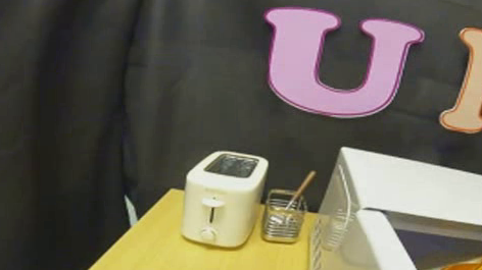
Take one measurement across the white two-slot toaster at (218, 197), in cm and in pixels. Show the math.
Physical size: about 12.9 cm
Edges: (184, 190), (258, 206)
Size in the image = sqrt((258 - 184)^2 + (206 - 190)^2) = 76 px
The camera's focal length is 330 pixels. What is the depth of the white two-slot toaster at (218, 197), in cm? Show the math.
Depth = focal length * physical size / size in the image = 330 * 12.9 / 76 = 56.0 cm
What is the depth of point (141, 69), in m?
0.67
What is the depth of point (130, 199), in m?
0.83
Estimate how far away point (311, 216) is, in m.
0.73
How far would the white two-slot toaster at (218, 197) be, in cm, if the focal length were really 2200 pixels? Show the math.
Depth = focal length * physical size / size in the image = 2200 * 12.9 / 76 = 373.4 cm
